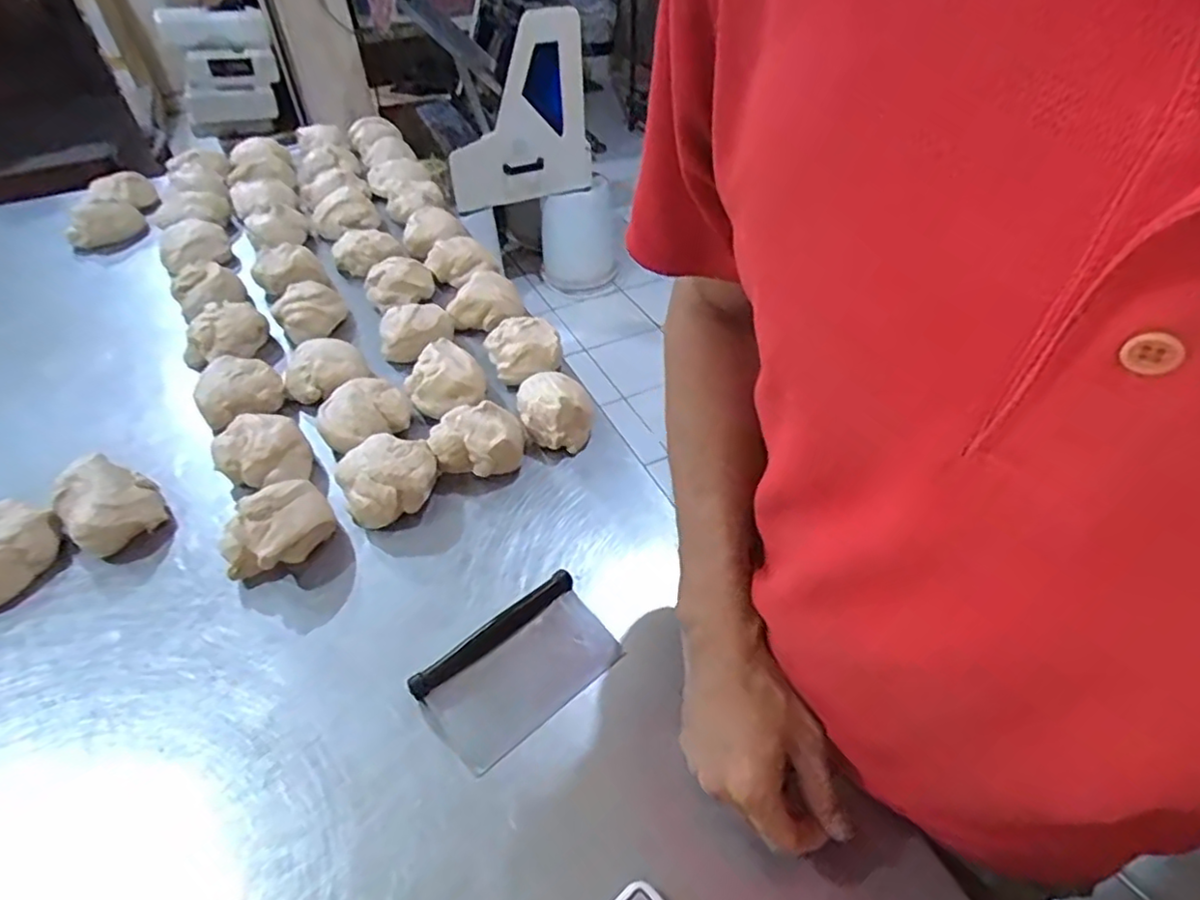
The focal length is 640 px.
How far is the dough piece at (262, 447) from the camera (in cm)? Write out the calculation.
Opposite edges: (211, 451), (312, 451)
Real size ≈ 11.3 cm
Apparent size = 312 - 211 = 101 px
Depth = focal length × real size / apparent size = 640 × 11.3 / 101 = 71.6 cm
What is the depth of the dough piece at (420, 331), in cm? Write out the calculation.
Opposite edges: (379, 332), (454, 332)
Real size ≈ 10.2 cm
Apparent size = 454 - 379 = 75 px
Depth = focal length × real size / apparent size = 640 × 10.2 / 75 = 87.0 cm
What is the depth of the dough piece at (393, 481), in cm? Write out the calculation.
Opposite edges: (345, 499), (434, 455)
Real size ≈ 10.5 cm
Apparent size = √((434 - 345)² + (499 - 455)²) = 99 px
Depth = focal length × real size / apparent size = 640 × 10.5 / 99 = 67.9 cm
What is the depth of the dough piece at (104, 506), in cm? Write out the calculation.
Opposite edges: (65, 533), (150, 480)
Real size ≈ 10.3 cm
Apparent size = √((150 - 65)² + (533 - 480)²) = 100 px
Depth = focal length × real size / apparent size = 640 × 10.3 / 100 = 65.9 cm
